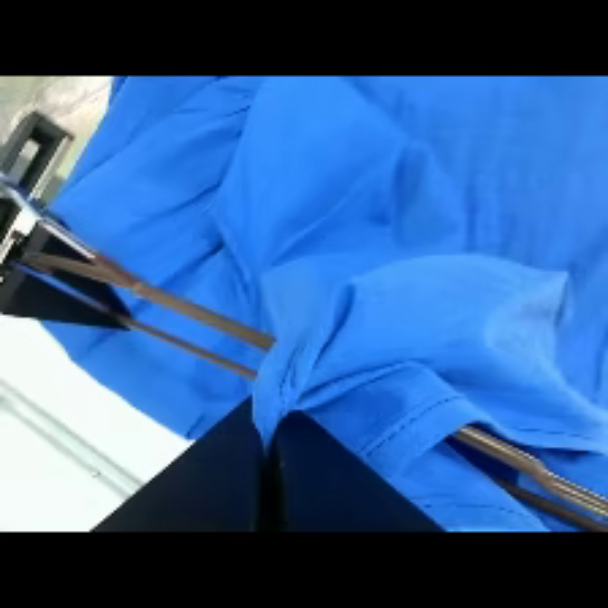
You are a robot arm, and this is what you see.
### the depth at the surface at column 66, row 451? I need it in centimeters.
around 56.3 cm

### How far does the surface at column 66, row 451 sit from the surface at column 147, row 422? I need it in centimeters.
around 9.3 cm

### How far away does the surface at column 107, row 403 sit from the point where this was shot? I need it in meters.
around 0.544 m

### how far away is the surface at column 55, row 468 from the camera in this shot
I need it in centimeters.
around 57.0 cm

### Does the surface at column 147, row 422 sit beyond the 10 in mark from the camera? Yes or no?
yes

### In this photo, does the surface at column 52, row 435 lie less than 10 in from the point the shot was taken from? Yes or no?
no

